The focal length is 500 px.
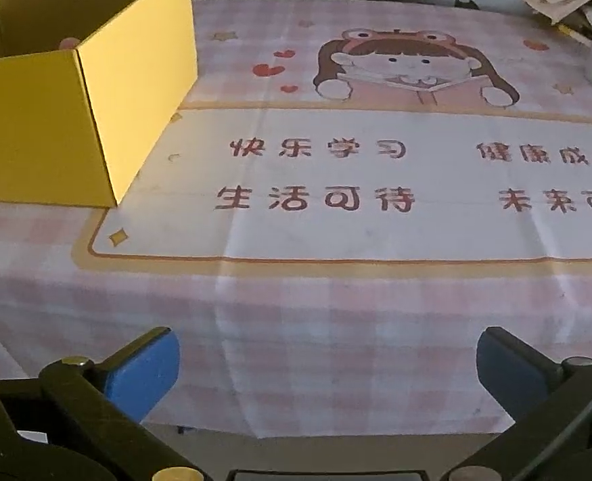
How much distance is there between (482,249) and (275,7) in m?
0.507

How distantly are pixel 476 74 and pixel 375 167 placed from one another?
222 mm

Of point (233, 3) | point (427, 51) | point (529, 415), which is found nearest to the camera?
point (529, 415)

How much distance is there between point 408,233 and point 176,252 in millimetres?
143

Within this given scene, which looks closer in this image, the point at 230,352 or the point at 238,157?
the point at 230,352

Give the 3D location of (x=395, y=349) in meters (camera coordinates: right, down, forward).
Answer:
(0.057, 0.063, 0.283)

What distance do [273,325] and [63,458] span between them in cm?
22.2

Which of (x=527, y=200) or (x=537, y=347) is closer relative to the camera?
(x=537, y=347)

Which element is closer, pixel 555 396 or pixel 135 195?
pixel 555 396

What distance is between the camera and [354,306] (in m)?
0.270

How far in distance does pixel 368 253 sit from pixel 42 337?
9.08 inches

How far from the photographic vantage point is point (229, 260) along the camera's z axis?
29.5cm

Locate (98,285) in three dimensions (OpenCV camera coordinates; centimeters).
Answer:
(-11.7, 2.8, 28.2)

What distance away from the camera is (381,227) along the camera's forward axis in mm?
313

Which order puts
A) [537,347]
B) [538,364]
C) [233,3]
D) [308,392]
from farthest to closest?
1. [233,3]
2. [308,392]
3. [537,347]
4. [538,364]

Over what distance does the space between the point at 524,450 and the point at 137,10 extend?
353 mm

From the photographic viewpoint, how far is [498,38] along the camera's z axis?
574 mm

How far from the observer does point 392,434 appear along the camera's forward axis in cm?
35.2

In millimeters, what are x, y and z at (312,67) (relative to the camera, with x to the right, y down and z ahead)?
(16, -177, 496)

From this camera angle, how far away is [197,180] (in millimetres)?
354

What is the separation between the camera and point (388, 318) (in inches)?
10.61

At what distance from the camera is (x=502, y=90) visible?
0.461 m

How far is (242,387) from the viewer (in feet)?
1.063
